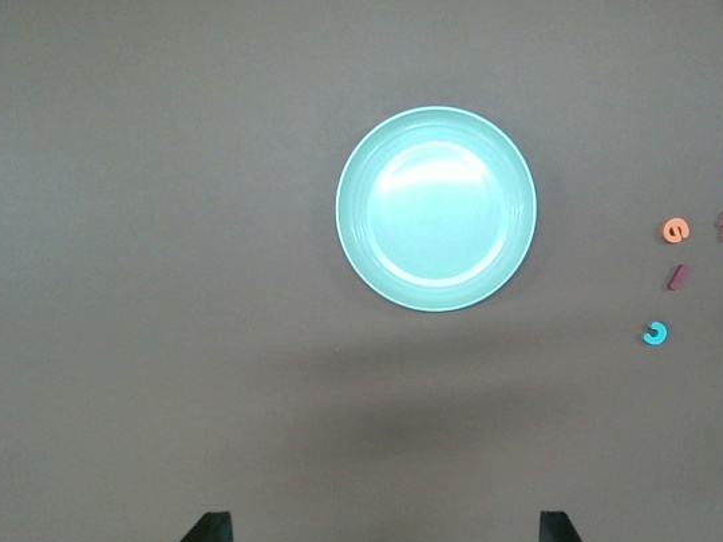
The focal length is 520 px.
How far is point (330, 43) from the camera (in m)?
0.503
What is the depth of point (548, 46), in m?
0.504
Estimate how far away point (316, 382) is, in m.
0.570
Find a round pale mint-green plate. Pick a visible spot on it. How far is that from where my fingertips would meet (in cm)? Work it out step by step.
Where the fingertips would meet: at (388, 523), depth ≈ 16.4 cm
Round pale mint-green plate: at (435, 197), depth ≈ 52.5 cm
Forward = object depth - fingertip depth = 52.5 - 16.4 = 36.1 cm
Right of the fingertips ≈ 2.6 cm
Down from the fingertips ≈ -19.4 cm
Distance = sqrt(forward^2 + right^2 + down^2) = sqrt(36.1^2 + 2.6^2 + (-19.4)^2) = 41.1 cm
